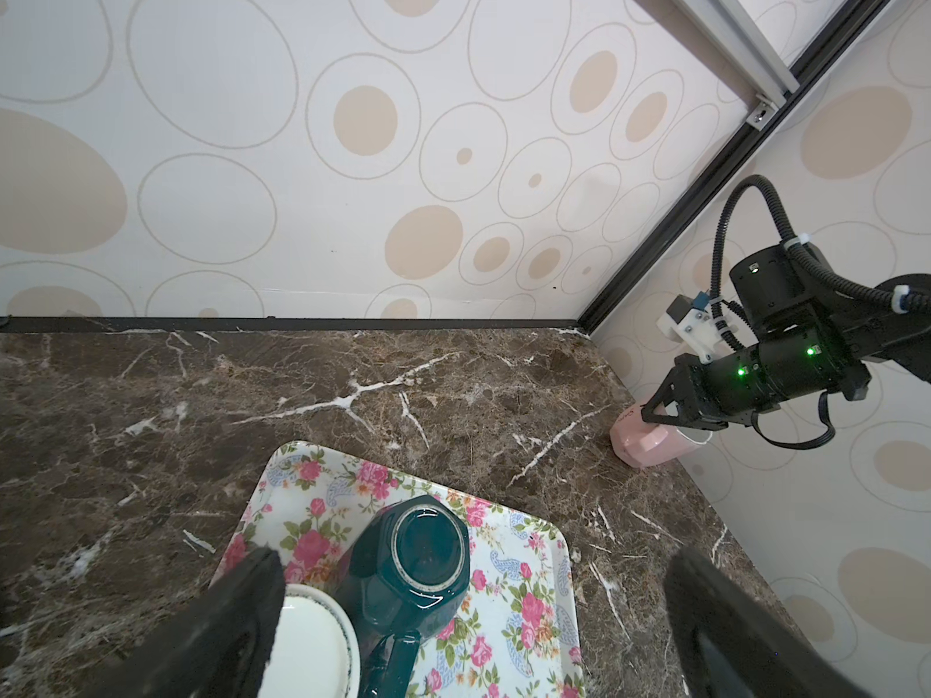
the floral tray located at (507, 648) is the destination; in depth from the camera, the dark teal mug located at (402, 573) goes farther
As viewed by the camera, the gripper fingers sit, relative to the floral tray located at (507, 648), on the left.
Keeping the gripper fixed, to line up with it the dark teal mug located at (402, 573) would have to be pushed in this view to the right.
